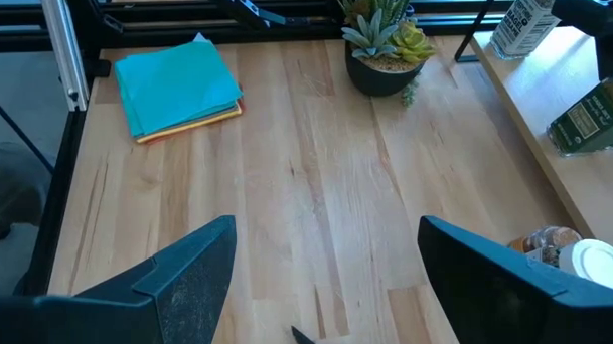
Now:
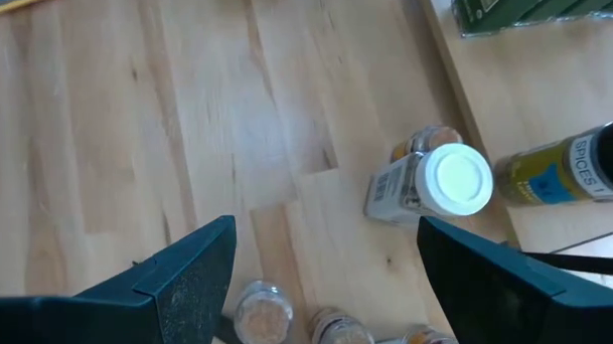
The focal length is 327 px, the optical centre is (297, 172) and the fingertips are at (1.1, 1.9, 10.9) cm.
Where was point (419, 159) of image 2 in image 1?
[556, 251]
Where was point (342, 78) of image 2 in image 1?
[455, 183]
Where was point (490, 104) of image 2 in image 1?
[599, 211]
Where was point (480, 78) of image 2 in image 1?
[585, 189]
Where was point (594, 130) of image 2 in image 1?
out of view
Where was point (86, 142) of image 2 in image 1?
[255, 221]
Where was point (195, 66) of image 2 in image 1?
[338, 168]
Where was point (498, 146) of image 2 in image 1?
out of view
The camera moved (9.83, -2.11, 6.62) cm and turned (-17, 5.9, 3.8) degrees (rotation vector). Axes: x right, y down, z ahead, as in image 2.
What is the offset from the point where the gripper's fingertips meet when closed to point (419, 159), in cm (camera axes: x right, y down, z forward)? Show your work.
Same point in image 1: (556, 251)
Lens distortion: small
With the camera's turn undone = (556, 251) rotated by (17, -5.9, -3.8) degrees = (502, 136)
Shift in x = 502 - 419 = 83 px
Pixels from centre = 502 - 297 = 205 px
Depth = (focal length * move right - pixels from centre * move ahead) / shift = (327 * 9.83 - 205 * 6.62) / 83 = (3214.41 - 1357.1) / 83 = 1857.31 / 83 = 22.4 cm
Right of the camera = (x - centre x) * depth / focal length = (419 - 297) * 22.4 / 327 = 8.4 cm
Down from the camera = (y - centre y) * depth / focal length = (159 - 172) * 22.4 / 327 = -0.9 cm
From the fingertips = (right, down, depth) - fingertips = (8.4, -0.9, 22.4) - (1.1, 1.9, 10.9) = (7.3, -2.8, 11.5) cm
Would the fingertips close on that exact spot? no
